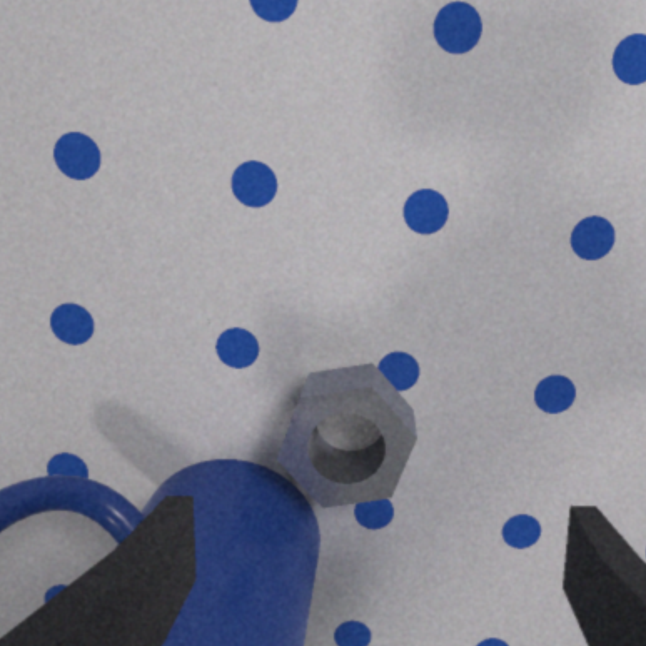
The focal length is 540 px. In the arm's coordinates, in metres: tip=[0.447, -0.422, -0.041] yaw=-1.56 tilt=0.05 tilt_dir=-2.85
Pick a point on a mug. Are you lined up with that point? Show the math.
Mug: at (217, 630)
Spot straight below the gripper: (381, 424)
Error right in the picture ≈ -0.037 m
Error up in the picture ≈ -0.030 m
Picture right, in the arm's axes = (cos(yaw), sin(yaw)) = (cos(-1.56), sin(-1.56)) = (0.011, -1.000)
Picture up, in the arm's axes = (-sin(yaw), cos(yaw)) = (1.000, 0.011)
Move = error right × picture right + error up × picture up = -0.037 × (0.011, -1.000) + (-0.030) × (1.000, 0.011) = (-0.030, 0.037) m
New position = tip + move = (0.447, -0.422) + (-0.030, 0.037) = (0.417, -0.385) m
Length of the move = √((-0.030)² + 0.037²) = 0.048 m
Lined up (within 0.02 m)? 0.048 ≥ 0.02, so no
